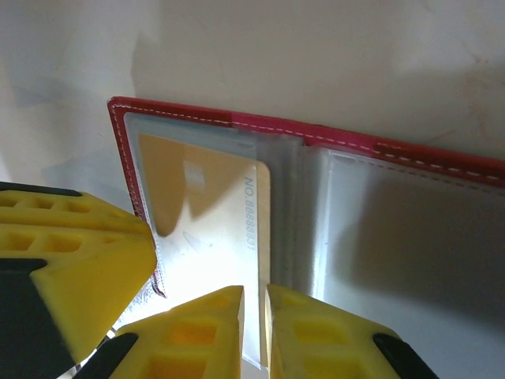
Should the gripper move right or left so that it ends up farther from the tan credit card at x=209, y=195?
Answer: right
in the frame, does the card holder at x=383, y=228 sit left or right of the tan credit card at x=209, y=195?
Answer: right
